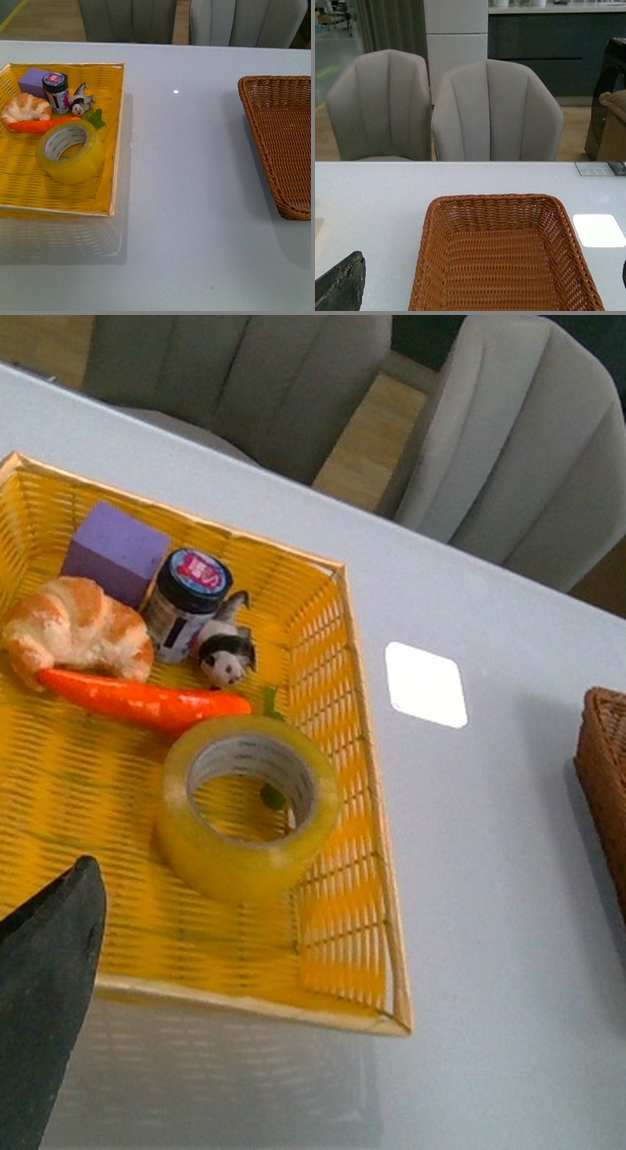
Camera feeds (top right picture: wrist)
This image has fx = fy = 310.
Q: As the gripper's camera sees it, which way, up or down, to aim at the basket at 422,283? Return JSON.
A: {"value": "down"}
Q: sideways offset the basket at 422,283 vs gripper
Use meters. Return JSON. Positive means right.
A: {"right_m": -0.071}
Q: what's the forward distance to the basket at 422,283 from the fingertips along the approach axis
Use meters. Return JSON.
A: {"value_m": 0.227}
